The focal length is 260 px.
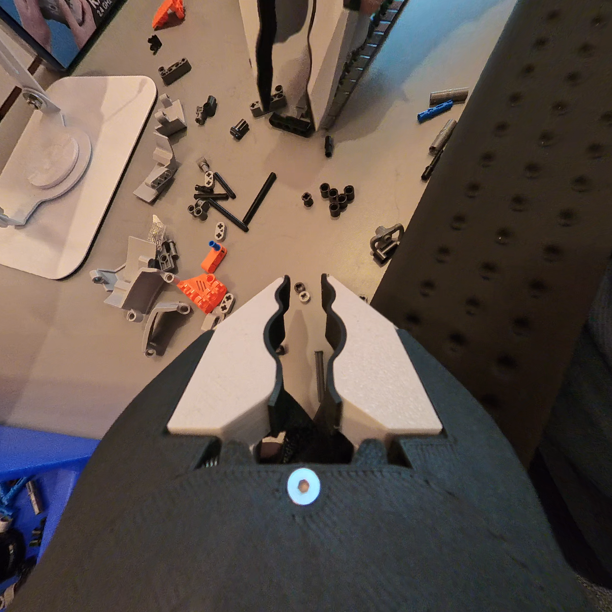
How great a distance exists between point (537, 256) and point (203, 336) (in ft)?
0.551

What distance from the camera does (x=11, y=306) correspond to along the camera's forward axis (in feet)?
0.804

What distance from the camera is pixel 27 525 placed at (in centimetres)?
19.0

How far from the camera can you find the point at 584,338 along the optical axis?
155 millimetres

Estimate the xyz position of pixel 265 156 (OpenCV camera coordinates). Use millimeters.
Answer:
(-34, -126, 218)

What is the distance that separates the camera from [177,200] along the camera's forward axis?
0.751 ft

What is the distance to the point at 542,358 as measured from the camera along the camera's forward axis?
127 millimetres

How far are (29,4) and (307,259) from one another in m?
0.398

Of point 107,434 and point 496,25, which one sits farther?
point 496,25

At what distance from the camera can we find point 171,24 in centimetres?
28.5

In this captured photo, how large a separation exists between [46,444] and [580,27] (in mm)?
418

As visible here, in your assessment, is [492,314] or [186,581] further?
[492,314]

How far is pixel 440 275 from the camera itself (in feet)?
0.477

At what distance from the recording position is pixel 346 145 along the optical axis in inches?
7.97

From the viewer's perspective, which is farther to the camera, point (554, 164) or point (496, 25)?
point (496, 25)

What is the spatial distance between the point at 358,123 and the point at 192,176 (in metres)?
0.147

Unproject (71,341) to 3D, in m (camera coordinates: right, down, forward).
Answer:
(-0.199, 0.029, 0.221)
